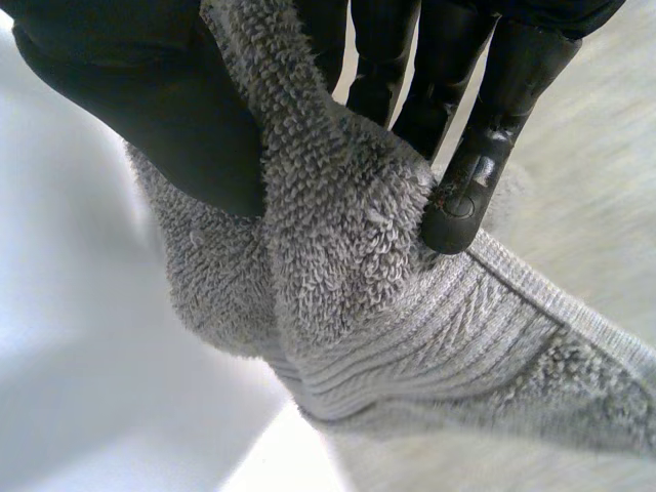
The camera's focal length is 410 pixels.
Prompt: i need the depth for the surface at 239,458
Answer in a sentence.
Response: The surface at 239,458 appears at a camera distance of 0.394 metres.

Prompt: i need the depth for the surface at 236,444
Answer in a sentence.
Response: The surface at 236,444 appears at a camera distance of 0.400 metres.

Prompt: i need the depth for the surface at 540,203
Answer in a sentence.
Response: The surface at 540,203 appears at a camera distance of 0.570 metres.

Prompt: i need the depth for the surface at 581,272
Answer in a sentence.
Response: The surface at 581,272 appears at a camera distance of 0.550 metres.

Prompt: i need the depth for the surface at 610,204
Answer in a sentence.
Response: The surface at 610,204 appears at a camera distance of 0.545 metres.

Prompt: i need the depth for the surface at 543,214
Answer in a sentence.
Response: The surface at 543,214 appears at a camera distance of 0.568 metres.

